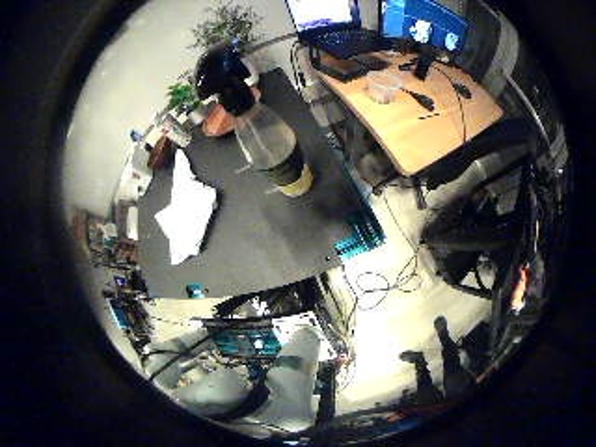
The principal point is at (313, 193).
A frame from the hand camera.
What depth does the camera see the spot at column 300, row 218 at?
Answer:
0.304 m
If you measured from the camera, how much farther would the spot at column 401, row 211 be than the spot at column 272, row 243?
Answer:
0.797 m
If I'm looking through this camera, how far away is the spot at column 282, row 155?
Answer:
0.171 m
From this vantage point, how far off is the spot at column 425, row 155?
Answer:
0.326 m
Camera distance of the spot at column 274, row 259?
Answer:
0.282 m
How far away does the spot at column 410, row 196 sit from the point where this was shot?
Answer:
1.119 m
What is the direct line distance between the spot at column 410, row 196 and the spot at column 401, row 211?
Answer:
0.174 m
